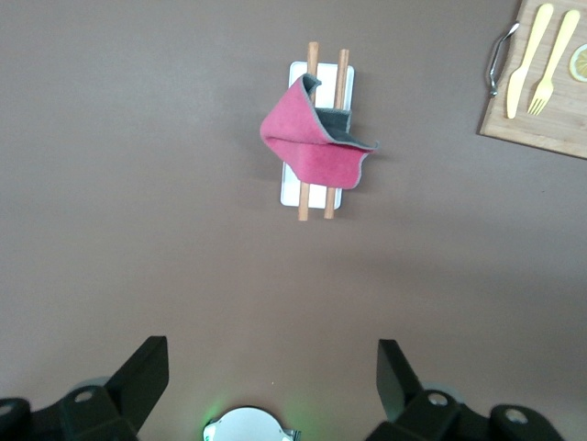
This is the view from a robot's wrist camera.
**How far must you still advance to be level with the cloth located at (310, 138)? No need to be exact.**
About 12 inches along the axis.

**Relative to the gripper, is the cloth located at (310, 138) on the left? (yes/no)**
no

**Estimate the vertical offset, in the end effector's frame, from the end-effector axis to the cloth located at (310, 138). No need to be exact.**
Move the gripper 6 inches up.

